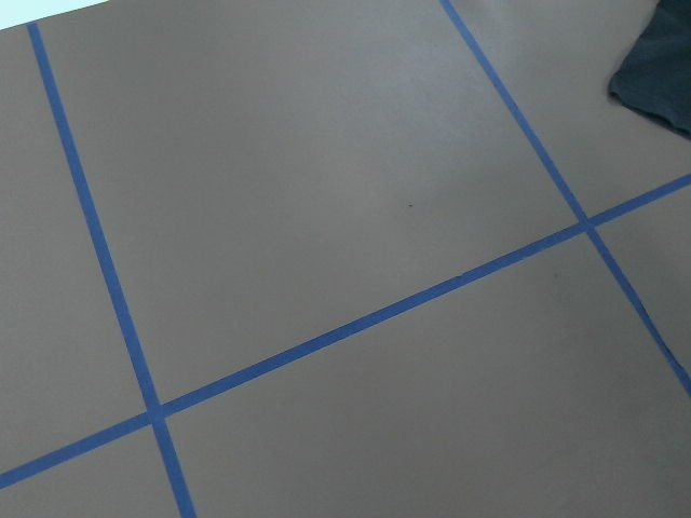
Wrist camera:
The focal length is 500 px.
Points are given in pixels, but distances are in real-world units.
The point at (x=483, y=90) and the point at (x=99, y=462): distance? 470 millimeters.
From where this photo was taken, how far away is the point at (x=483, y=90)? 503 millimeters.
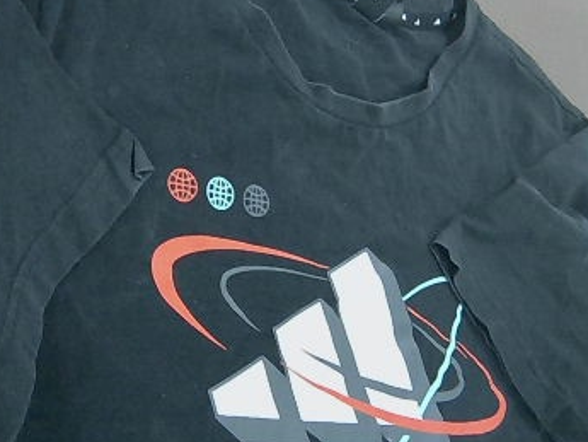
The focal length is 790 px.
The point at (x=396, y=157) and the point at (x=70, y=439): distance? 261 millimeters.
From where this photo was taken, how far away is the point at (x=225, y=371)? 399 millimeters.
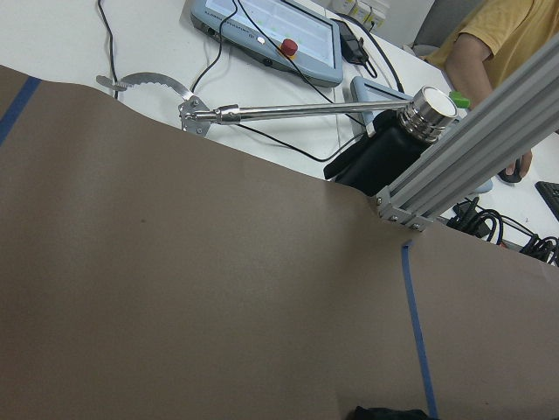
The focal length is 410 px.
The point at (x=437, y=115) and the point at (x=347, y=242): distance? 161 millimeters.
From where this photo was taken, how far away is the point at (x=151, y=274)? 310 millimeters.
